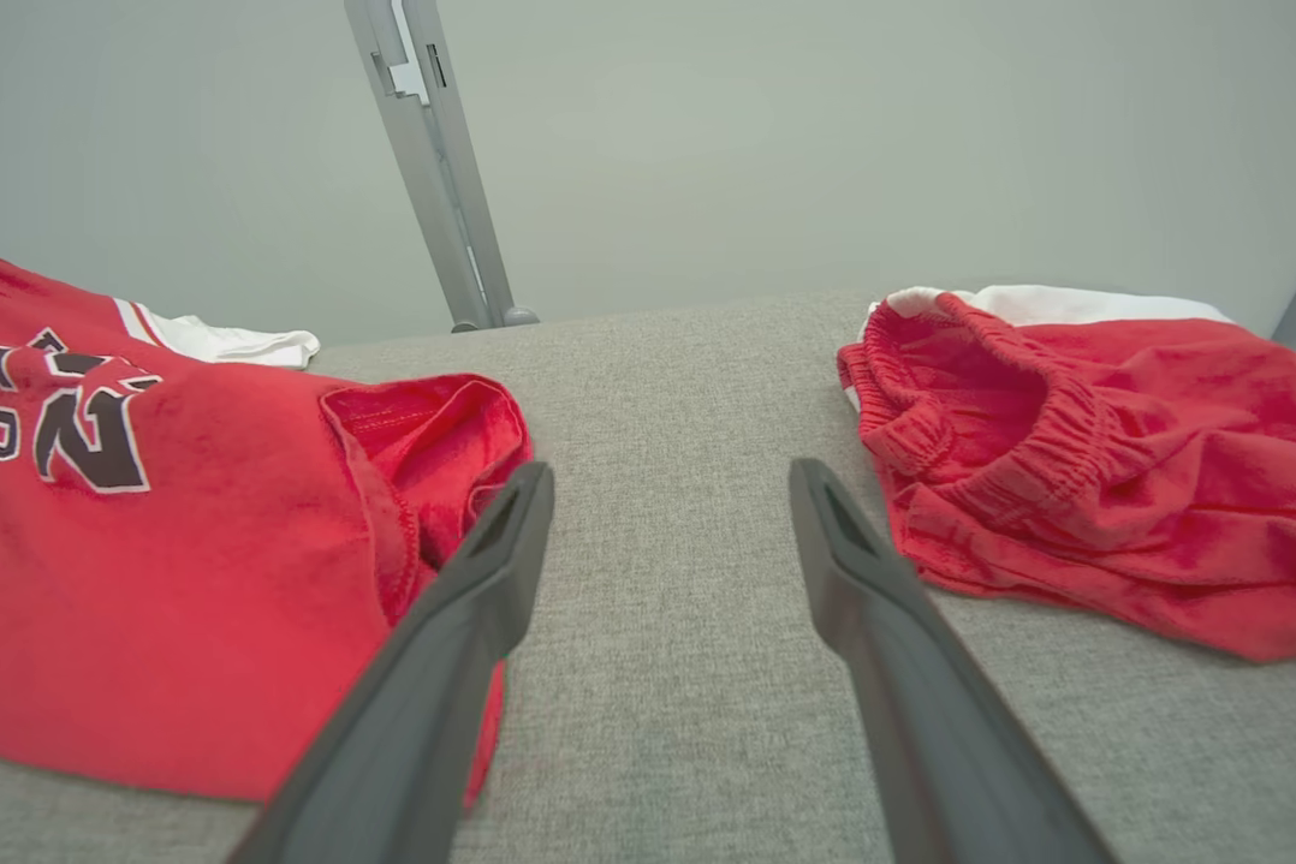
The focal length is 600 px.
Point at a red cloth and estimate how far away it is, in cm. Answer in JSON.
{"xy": [171, 520], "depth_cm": 21.1}
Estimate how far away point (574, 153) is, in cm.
59.0
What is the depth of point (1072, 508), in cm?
14.8
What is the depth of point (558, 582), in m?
0.190
